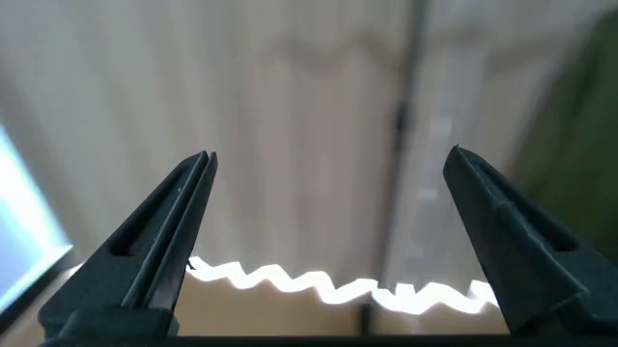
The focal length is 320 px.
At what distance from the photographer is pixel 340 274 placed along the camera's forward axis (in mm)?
1224

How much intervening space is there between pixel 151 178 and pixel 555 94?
121.2cm

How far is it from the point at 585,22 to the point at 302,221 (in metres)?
0.890

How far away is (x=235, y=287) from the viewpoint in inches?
50.31

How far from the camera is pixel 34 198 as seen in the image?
1226 mm

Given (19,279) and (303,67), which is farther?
(19,279)

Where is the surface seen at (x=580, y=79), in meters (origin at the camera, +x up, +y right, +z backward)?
(0.213, 0.621, -0.700)

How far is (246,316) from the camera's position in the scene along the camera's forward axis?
1.173 metres

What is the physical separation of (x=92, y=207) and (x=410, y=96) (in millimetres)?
1256

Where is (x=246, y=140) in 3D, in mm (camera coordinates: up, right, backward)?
(102, -177, -958)

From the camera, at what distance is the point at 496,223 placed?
118 mm

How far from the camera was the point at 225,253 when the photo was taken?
4.207 feet

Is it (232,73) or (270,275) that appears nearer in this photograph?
(232,73)

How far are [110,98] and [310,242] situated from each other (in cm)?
80.6

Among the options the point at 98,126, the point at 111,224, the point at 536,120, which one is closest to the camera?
the point at 536,120

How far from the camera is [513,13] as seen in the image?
2.150 ft

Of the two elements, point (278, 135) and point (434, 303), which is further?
point (434, 303)

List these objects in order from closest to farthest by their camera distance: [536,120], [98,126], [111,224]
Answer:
[536,120]
[98,126]
[111,224]

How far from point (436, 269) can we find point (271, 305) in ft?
2.053

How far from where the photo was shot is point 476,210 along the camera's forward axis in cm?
13.3

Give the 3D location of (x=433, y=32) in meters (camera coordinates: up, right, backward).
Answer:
(0.323, 0.291, -0.713)

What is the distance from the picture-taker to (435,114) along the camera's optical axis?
2.636ft

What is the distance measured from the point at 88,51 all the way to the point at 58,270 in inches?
37.94
